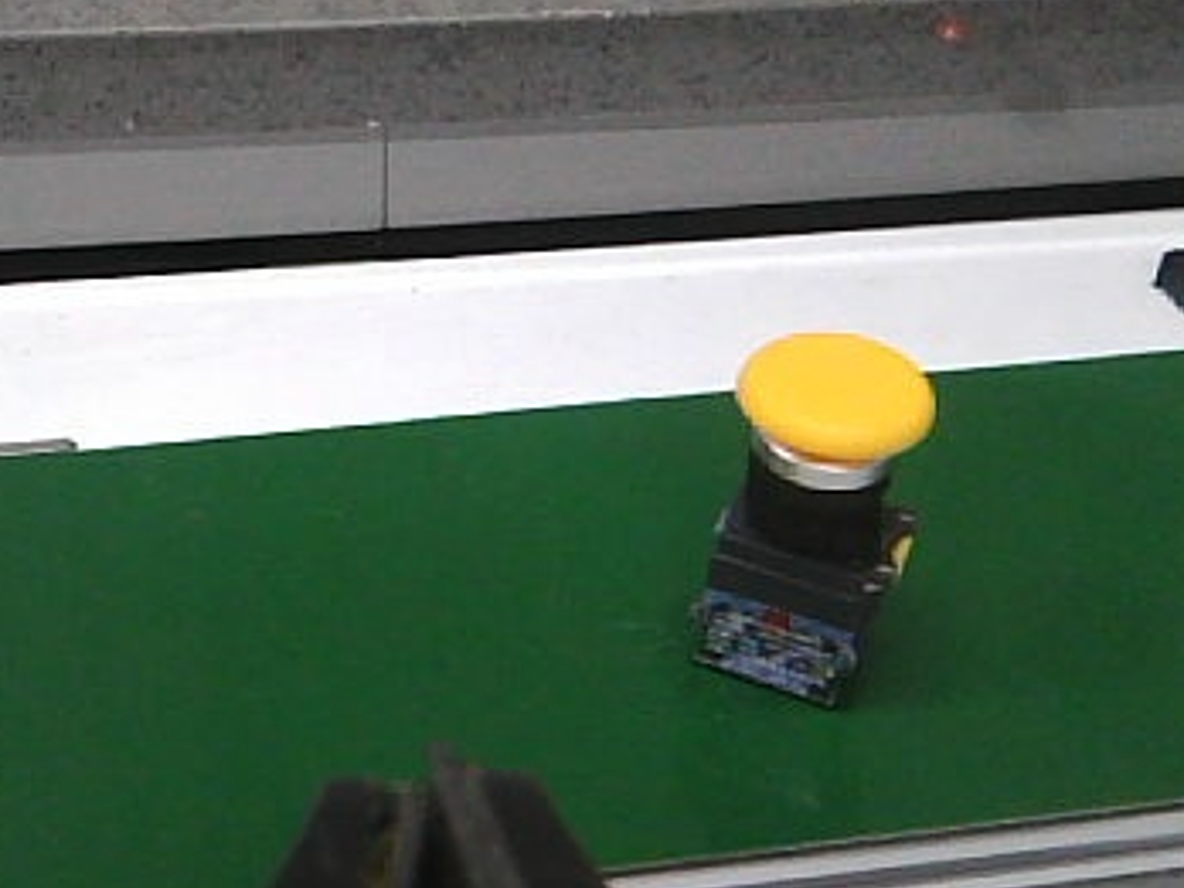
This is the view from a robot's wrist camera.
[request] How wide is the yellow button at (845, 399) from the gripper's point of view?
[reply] 38 millimeters
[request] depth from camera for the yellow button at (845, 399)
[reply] 328 millimeters
